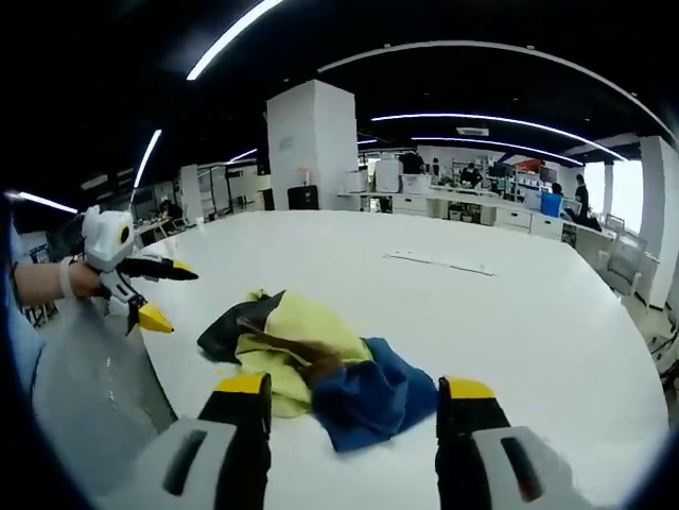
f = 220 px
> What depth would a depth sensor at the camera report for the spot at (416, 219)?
1.03 meters
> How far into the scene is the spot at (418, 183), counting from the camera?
2.27 meters
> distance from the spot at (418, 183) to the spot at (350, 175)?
0.87 meters
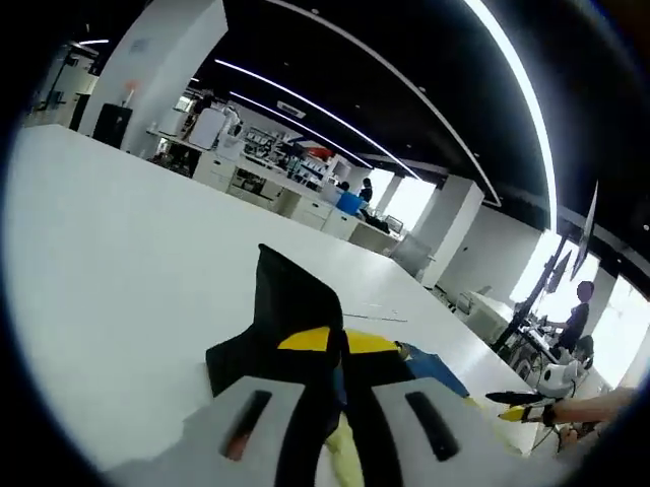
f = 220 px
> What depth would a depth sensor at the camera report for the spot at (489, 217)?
4.27 meters
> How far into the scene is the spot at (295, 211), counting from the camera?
2.28 meters
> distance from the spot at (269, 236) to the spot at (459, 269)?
5.08 meters
